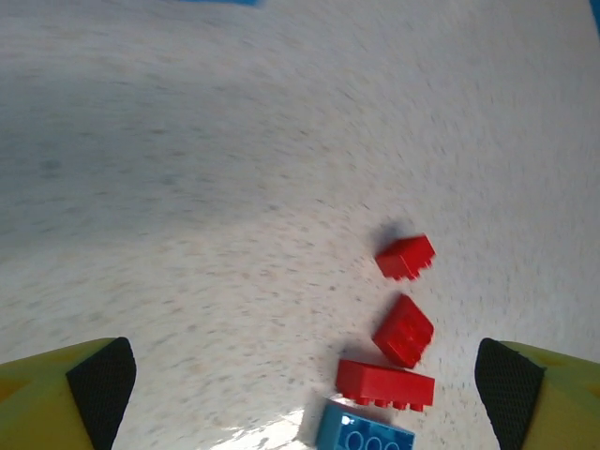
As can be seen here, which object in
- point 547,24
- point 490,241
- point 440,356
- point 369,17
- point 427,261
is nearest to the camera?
point 427,261

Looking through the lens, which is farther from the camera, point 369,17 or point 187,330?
point 369,17

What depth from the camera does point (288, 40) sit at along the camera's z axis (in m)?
0.29

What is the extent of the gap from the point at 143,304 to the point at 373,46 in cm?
28.9

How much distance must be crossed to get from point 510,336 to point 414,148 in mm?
203

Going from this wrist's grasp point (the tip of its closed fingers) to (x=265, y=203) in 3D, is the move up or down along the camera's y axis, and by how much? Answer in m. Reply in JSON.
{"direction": "up", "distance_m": 0.049}

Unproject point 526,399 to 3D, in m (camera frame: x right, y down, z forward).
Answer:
(0.046, 0.036, 0.073)

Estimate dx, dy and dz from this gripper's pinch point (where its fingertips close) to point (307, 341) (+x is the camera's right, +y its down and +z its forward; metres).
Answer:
(0.004, 0.048, 0.163)

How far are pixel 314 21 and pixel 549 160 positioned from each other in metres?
0.32

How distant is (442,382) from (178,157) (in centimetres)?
27.2

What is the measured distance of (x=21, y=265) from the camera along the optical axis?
19.2 centimetres

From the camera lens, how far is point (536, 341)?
1.195 feet

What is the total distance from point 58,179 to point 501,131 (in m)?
0.41

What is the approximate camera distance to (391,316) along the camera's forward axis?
284 millimetres

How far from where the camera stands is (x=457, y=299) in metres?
0.33

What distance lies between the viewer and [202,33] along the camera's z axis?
0.26m

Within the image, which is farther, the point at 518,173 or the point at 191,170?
the point at 518,173

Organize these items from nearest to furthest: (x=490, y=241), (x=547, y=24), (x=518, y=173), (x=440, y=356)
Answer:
(x=440, y=356), (x=490, y=241), (x=518, y=173), (x=547, y=24)

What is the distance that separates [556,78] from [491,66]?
0.13 metres

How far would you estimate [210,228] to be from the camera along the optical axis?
0.24 m

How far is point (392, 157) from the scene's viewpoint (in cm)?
32.0

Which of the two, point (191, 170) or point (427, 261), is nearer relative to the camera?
point (191, 170)

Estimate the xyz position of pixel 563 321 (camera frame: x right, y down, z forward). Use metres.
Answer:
(0.284, 0.104, 0.389)

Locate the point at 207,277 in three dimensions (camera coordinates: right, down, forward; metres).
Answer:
(-0.059, 0.034, 0.233)

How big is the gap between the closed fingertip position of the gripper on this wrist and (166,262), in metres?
0.16

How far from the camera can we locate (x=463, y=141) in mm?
366

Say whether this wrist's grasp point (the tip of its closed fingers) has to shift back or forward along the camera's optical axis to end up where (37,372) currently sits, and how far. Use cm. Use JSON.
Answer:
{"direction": "back", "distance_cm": 2.3}
